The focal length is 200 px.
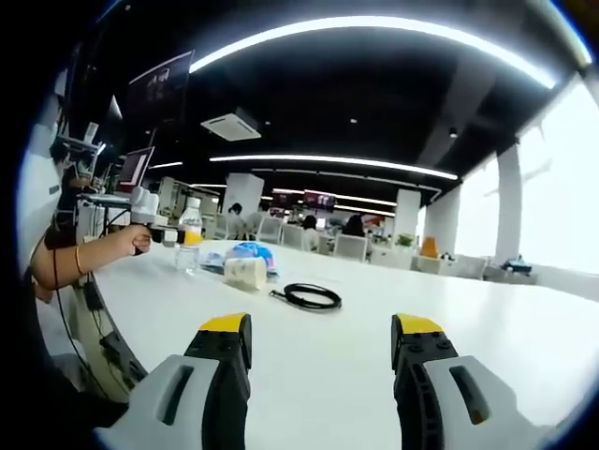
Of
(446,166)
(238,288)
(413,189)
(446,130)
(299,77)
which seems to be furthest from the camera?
(413,189)

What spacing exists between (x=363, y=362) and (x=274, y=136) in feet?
15.664

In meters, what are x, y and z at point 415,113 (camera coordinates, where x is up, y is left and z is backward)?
(1.957, -1.675, -2.724)

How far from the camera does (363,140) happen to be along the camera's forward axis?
3.948 metres

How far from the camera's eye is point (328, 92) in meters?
2.683

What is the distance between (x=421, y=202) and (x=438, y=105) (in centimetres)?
367.6

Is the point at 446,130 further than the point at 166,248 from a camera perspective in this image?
Yes

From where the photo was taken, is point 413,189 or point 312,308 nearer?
point 312,308

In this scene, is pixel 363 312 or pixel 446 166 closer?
pixel 363 312

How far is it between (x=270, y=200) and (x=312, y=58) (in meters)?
4.153

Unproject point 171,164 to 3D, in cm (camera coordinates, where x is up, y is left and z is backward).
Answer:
(196.2, 455.5, -473.0)

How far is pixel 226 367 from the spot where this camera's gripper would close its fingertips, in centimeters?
8.4

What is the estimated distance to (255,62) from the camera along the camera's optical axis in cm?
203.0

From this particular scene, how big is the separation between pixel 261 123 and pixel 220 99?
1.104 metres

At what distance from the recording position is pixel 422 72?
1.791 meters

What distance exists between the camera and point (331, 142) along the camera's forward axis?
14.059 ft

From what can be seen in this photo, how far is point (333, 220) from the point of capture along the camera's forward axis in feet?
17.852

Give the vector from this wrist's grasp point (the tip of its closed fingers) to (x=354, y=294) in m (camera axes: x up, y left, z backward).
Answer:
(-0.127, -0.087, -0.384)

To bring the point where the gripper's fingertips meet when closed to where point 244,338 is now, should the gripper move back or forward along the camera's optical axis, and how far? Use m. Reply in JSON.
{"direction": "back", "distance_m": 0.043}

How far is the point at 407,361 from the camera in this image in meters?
0.061

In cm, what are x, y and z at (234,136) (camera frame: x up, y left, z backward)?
(208.8, 191.3, -393.2)

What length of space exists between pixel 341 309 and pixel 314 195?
524.7 centimetres

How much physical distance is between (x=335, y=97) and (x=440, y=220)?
4.348 meters

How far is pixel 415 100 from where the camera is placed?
2.405 metres

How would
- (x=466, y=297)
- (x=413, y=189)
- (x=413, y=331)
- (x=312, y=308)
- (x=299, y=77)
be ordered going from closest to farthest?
(x=413, y=331) < (x=312, y=308) < (x=466, y=297) < (x=299, y=77) < (x=413, y=189)

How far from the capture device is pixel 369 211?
544.7 centimetres

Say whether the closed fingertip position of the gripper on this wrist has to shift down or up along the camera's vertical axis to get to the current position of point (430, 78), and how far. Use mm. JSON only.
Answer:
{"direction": "up", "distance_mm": 2124}
